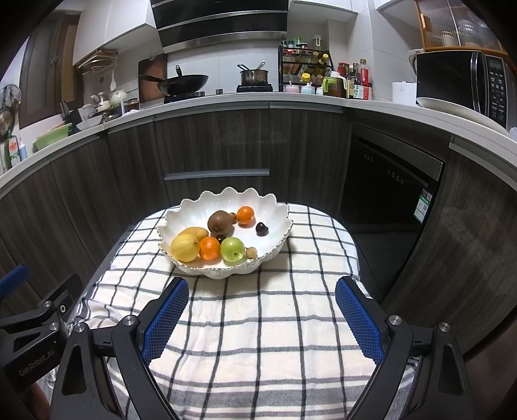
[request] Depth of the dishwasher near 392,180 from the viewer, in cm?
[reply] About 54 cm from the camera.
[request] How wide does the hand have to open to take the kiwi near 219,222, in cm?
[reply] Maybe 6 cm.
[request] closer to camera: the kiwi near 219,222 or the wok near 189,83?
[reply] The kiwi is nearer the lens.
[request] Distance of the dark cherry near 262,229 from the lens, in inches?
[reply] Around 18 in.
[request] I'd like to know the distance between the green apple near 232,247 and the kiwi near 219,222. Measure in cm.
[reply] roughly 9 cm
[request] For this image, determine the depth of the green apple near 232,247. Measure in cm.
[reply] Looks like 37 cm.
